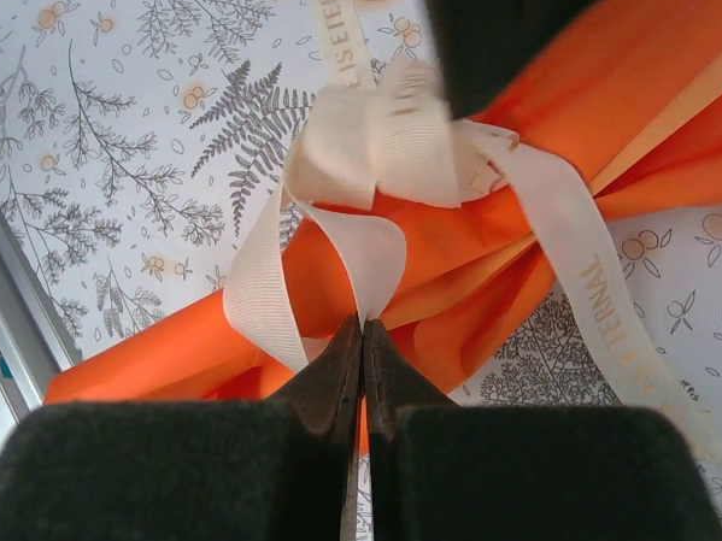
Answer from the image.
Query: What's the as-the-crow-flies distance from the point at (x=673, y=301) to the cream ribbon located at (x=379, y=137)? [m] Return JSON.
Result: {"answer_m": 0.155}
Query: Looking at this photo, would you say the paper located at (x=463, y=245) is nearer to the camera than the point at (x=216, y=3)? Return JSON.
Result: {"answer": true}
Query: Give me the direct distance from the point at (x=643, y=345) to the paper located at (x=463, y=245). [m] Return JSON.
Result: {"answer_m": 0.101}
Query: How far off is the cream ribbon located at (x=379, y=137) from whoever took this picture? [m] Return JSON.
Result: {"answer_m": 0.145}
Query: Find how much deeper the point at (x=104, y=290) is than the point at (x=592, y=4) in this image. [m] Return JSON.
Result: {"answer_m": 0.146}
Query: Estimate the real-world distance between the point at (x=53, y=304) and the point at (x=227, y=381). [m] Return JSON.
Result: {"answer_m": 0.160}
Query: Is the point at (x=227, y=381) farther from the camera than the point at (x=673, y=301), or is it the other way around? Return JSON.
Result: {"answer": "point at (x=673, y=301)"}
Query: Tell me if the point at (x=643, y=345) is farther away than the point at (x=53, y=304). Return JSON.
Result: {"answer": false}
